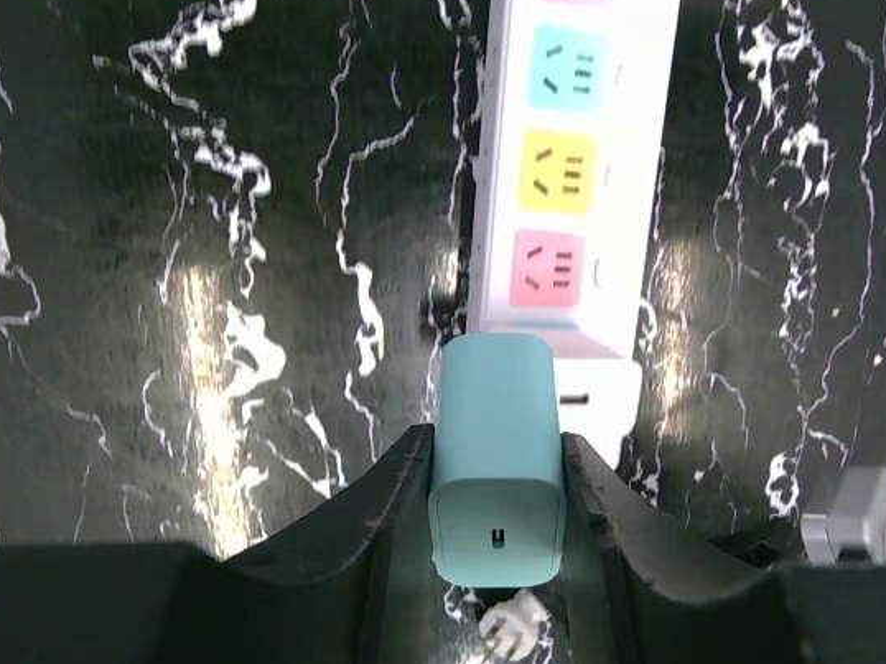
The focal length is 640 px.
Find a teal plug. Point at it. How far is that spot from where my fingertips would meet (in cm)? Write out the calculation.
Where the fingertips would meet: pixel (501, 447), depth ~ 14.9 cm
Teal plug: pixel (498, 488), depth ~ 12.4 cm
Ahead = object depth - fingertip depth = 12.4 - 14.9 = -2.5 cm
Right of the fingertips ~ 0.0 cm
Down from the fingertips ~ 0.5 cm
Distance = sqrt(ahead**2 + right**2 + down**2) = sqrt((-2.5)**2 + 0.0**2 + 0.5**2) = 2.5 cm
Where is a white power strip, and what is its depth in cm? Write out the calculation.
Position in the image: (582, 32)
Opposite edges: (476, 194), (650, 213)
Size in the image = sqrt((650 - 476)**2 + (213 - 194)**2) = 175 px
True size ~ 8.0 cm
Distance from the camera = focal length * true size / size in the image = 640 * 8.0 / 175 = 29.3 cm
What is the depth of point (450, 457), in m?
0.126
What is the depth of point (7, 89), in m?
0.242
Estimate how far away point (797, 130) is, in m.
0.343
